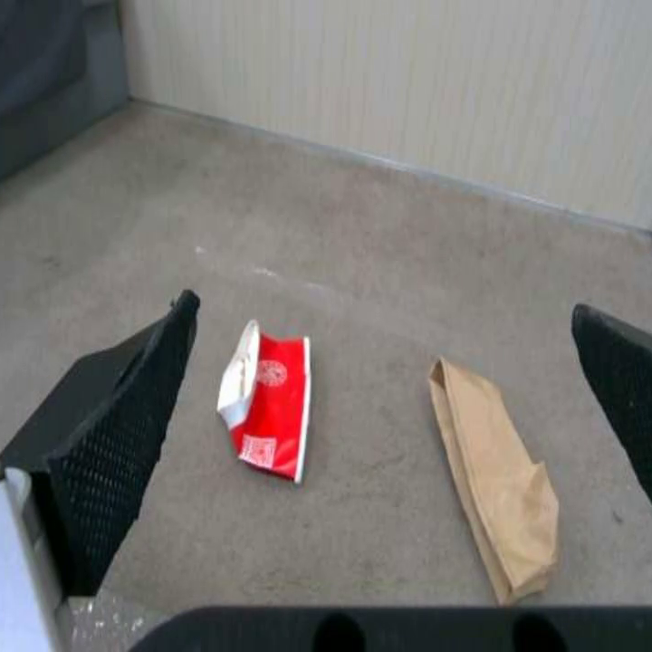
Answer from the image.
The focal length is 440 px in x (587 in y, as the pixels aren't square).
Query: width of the tan paper bag?
[A] 3.2 inches [B] 1.8 inches
Result: A
Query: how far away is the red-and-white wrapper from the camera in this shot
[A] 19.7 inches [B] 11.1 inches
Result: A
Query: Estimate depth: the tan paper bag.
[A] 8.1 inches [B] 17.3 inches [C] 36.8 inches
Result: B
